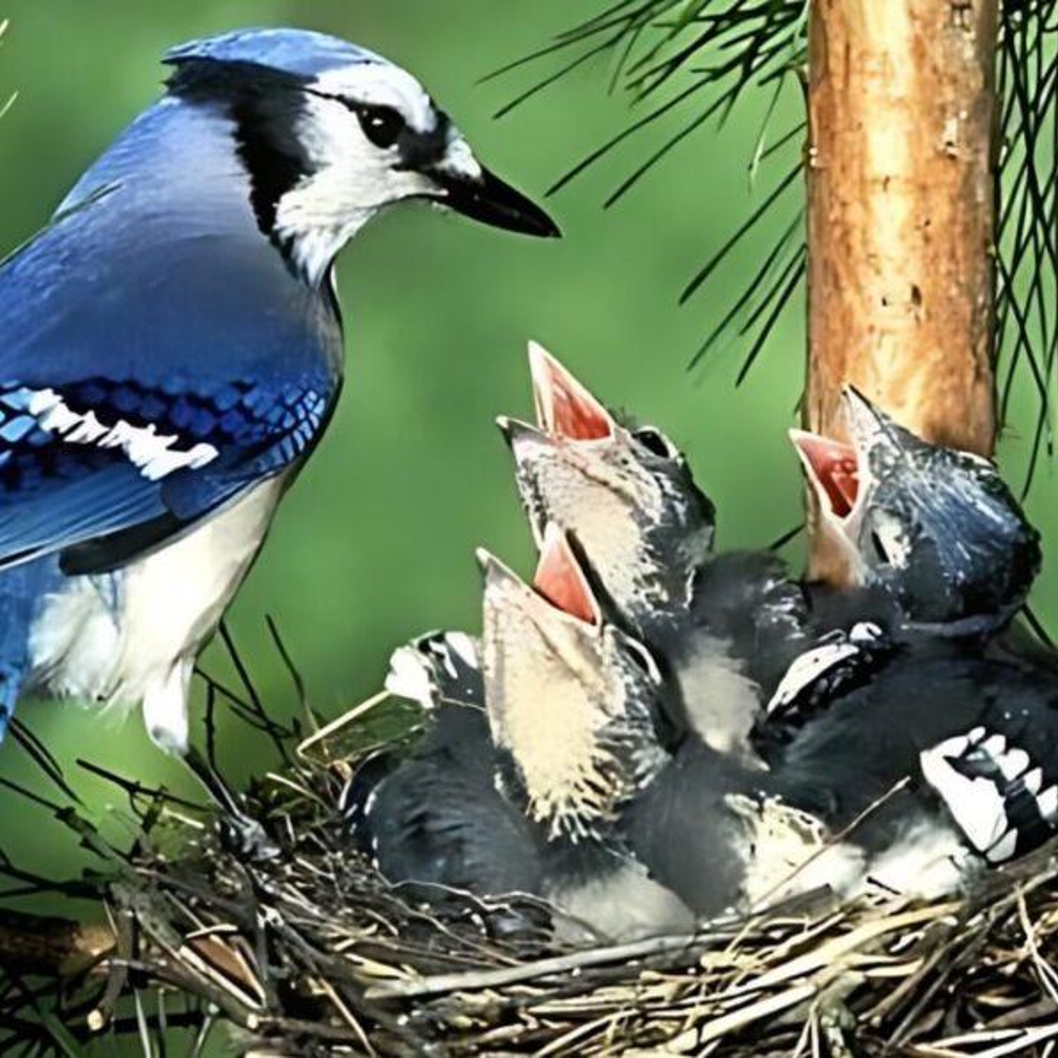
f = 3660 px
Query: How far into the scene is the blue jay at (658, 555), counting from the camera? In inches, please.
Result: 27.7 in.
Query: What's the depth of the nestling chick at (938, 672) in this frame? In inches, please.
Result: 26.4 in.
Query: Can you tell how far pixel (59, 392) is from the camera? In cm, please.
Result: 66.8 cm.
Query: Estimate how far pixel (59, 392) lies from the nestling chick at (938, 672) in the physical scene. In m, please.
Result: 0.169 m.
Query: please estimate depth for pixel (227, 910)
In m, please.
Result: 0.663 m.
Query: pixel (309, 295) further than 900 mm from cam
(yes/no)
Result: No.
